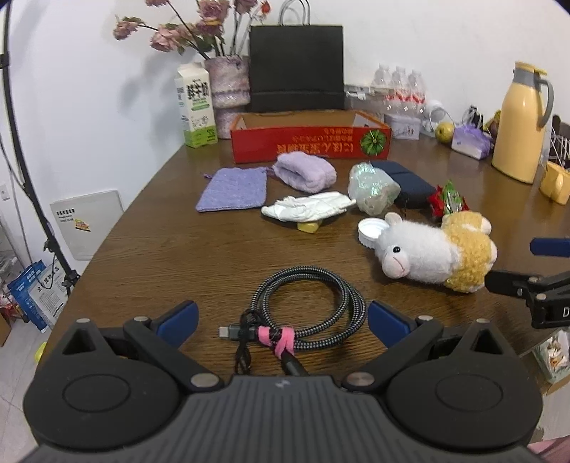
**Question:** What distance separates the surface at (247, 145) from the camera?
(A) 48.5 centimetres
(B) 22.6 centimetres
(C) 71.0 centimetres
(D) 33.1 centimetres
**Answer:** (A) 48.5 centimetres

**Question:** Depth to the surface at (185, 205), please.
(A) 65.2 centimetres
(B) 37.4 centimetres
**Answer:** (B) 37.4 centimetres

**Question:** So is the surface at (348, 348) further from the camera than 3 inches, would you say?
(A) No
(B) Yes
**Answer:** (B) Yes

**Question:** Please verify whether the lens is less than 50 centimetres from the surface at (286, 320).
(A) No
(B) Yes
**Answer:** (B) Yes

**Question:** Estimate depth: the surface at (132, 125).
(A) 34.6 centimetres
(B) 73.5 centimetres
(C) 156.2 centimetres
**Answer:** (B) 73.5 centimetres

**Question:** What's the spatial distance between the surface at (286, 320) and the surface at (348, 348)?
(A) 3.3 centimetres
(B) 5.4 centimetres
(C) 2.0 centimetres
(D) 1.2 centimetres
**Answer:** (B) 5.4 centimetres

